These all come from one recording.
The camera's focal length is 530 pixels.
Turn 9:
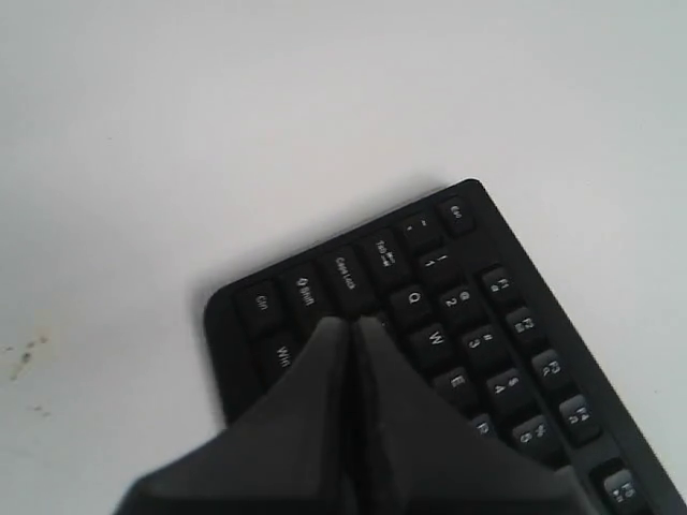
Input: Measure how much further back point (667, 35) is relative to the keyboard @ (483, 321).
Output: Roughly 9.2 cm.
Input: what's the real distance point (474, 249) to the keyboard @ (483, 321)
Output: Roughly 3.3 cm.
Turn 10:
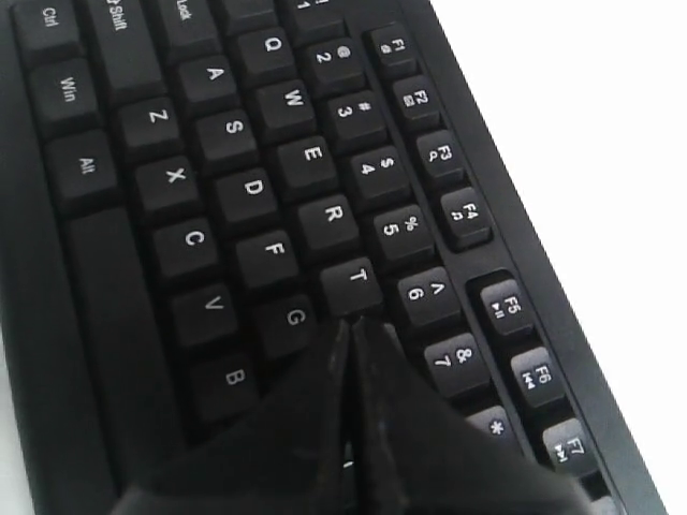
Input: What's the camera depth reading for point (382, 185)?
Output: Roughly 15.0 cm.
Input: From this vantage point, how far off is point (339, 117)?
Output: Roughly 15.5 cm.
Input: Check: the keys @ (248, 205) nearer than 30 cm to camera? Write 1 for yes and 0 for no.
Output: 1
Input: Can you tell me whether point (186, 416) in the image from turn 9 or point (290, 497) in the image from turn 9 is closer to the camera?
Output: Point (290, 497) in the image from turn 9.
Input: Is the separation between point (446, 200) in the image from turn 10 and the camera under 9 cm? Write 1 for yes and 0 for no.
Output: 0
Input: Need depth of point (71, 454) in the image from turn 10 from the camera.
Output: Roughly 12.6 cm.
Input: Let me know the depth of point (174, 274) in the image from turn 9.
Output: Roughly 24.9 cm.
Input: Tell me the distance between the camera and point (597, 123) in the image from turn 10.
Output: Roughly 19.2 cm.
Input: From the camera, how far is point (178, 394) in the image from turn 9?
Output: Roughly 22.6 cm.
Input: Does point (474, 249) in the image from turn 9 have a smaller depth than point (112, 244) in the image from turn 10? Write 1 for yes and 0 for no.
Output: 0
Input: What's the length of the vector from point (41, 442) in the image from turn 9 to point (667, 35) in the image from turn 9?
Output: Roughly 38.4 cm.
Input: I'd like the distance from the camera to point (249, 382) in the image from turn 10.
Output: Roughly 13.1 cm.
